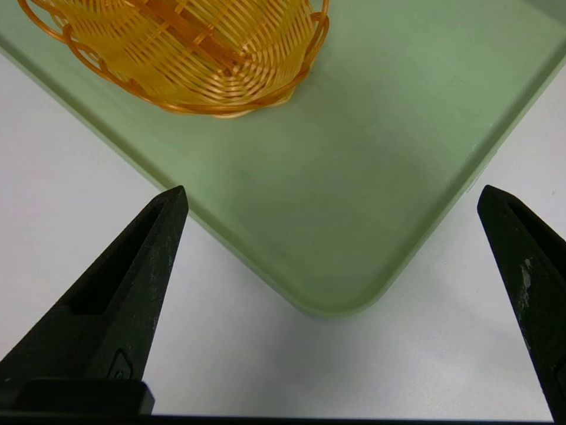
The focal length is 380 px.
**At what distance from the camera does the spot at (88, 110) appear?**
Somewhere near 24.9 cm.

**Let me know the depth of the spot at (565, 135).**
I'd say 21.2 cm.

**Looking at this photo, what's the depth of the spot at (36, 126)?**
It's about 25.3 cm away.

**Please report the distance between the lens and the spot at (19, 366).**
Somewhere near 6.3 cm.

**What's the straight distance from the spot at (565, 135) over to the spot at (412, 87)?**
Estimated: 9.1 cm.

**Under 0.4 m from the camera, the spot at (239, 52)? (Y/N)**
Y.

